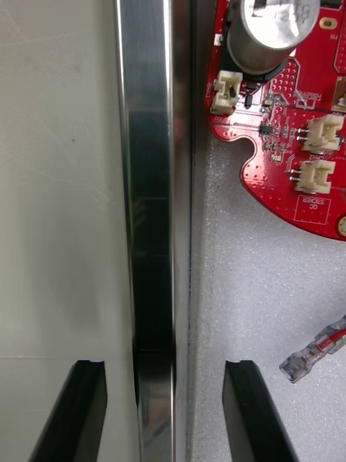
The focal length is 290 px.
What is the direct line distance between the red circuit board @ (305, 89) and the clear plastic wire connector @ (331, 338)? 8.3cm
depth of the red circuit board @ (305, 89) 7.3cm
